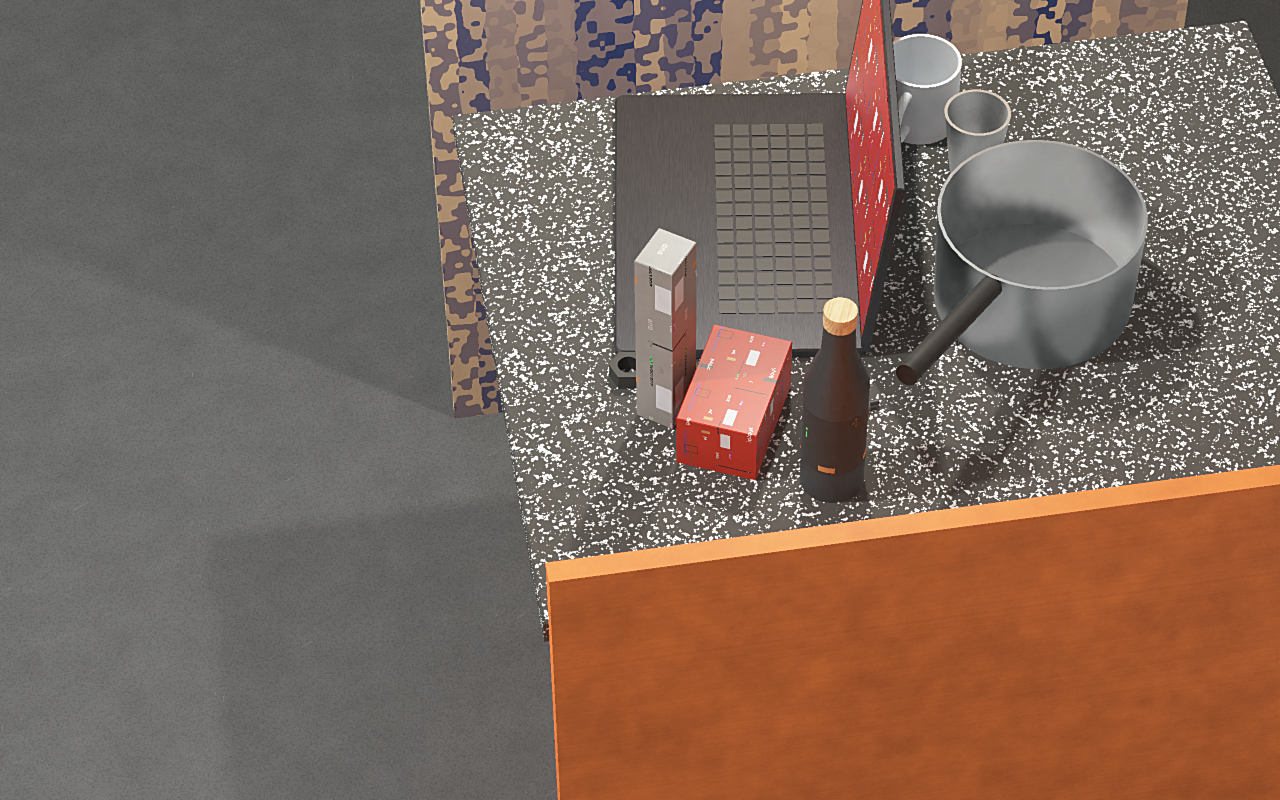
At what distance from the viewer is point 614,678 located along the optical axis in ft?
8.89

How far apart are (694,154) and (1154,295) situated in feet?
1.60

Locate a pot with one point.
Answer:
(1038,243)

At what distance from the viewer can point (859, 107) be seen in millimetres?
3227

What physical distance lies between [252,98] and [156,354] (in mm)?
474

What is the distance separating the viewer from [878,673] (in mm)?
2765

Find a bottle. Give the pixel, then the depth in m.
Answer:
(835, 410), 2.907 m

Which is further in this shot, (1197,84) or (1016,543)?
(1197,84)

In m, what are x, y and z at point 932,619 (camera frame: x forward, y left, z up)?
(2.719, -0.245, -0.184)

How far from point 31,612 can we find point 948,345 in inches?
53.21

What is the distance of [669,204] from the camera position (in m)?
3.25

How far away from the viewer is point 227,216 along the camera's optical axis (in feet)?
13.95

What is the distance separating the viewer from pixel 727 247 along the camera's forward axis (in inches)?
126.17

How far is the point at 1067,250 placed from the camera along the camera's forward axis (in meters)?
3.21

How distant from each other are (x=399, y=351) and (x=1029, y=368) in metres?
1.19

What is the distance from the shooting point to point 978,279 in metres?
3.05

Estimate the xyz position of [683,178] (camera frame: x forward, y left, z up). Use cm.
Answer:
(327.0, -4.4, 22.4)

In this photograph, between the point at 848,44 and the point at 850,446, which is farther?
the point at 848,44

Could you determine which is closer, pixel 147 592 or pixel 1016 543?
pixel 1016 543
